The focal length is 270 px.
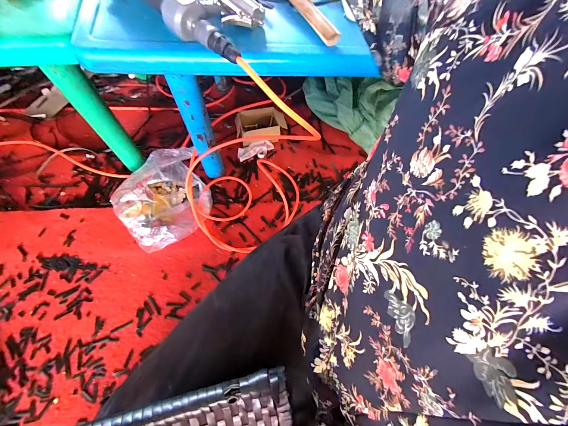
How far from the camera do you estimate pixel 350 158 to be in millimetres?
951

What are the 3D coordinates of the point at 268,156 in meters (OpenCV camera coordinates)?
(-0.053, -0.198, 0.933)

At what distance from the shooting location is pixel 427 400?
153mm

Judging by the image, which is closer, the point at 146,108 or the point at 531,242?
the point at 531,242

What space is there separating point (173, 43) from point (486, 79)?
0.421m

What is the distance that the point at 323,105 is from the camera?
98.4 cm

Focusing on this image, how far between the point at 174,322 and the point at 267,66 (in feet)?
2.123

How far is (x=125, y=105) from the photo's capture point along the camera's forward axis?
39.37 inches

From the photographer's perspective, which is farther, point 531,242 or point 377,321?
point 377,321

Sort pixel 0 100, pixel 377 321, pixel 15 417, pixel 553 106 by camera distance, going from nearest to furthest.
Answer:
1. pixel 553 106
2. pixel 377 321
3. pixel 15 417
4. pixel 0 100

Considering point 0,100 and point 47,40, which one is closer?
point 47,40

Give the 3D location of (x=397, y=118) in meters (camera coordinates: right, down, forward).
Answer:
(0.076, -0.063, 0.179)

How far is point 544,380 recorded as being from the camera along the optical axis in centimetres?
11.1

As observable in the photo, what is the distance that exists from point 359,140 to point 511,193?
895 millimetres

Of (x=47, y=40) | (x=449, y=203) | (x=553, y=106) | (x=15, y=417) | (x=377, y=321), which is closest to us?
(x=553, y=106)

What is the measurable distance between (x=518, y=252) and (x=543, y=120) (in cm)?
5.4

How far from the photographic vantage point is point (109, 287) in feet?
2.403

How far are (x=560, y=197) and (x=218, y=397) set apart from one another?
30.2cm

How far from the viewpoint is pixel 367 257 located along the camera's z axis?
180 mm

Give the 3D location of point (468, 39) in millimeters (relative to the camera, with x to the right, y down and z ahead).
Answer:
(101, -95, 147)

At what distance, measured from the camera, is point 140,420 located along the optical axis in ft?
0.839

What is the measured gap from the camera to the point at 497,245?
116mm

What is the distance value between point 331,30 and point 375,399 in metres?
0.476
